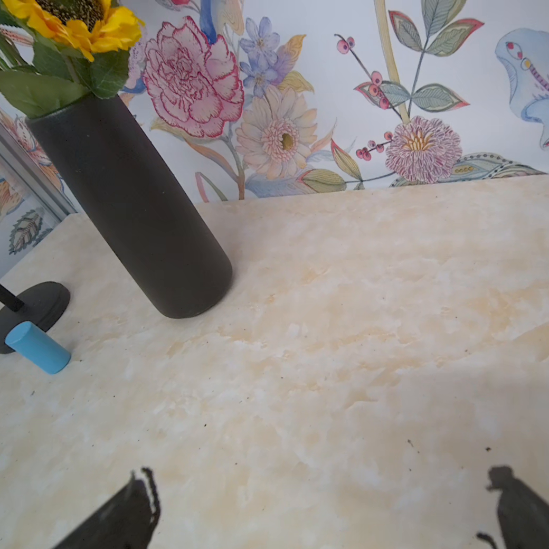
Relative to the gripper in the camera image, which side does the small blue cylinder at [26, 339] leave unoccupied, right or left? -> right
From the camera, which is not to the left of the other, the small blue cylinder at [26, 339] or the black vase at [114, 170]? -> the black vase
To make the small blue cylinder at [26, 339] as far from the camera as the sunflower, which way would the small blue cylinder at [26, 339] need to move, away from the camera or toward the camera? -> toward the camera
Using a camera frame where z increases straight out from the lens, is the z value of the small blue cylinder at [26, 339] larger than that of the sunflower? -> yes
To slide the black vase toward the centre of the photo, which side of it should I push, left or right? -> left
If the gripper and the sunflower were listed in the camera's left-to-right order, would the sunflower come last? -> no
